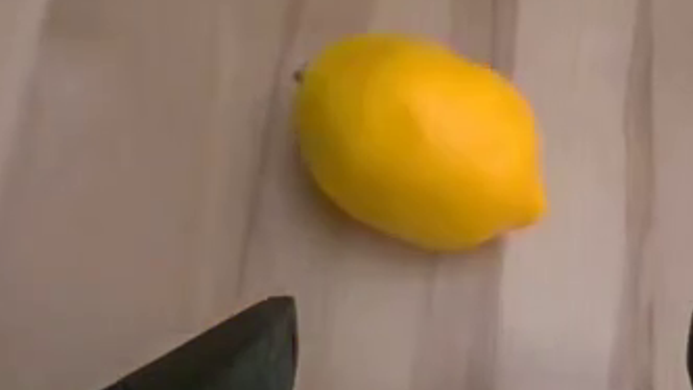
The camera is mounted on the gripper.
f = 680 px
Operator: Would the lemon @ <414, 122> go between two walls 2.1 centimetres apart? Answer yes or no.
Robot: no
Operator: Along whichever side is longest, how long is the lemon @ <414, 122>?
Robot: about 6.8 centimetres
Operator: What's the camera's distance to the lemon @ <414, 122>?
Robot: about 15.5 centimetres
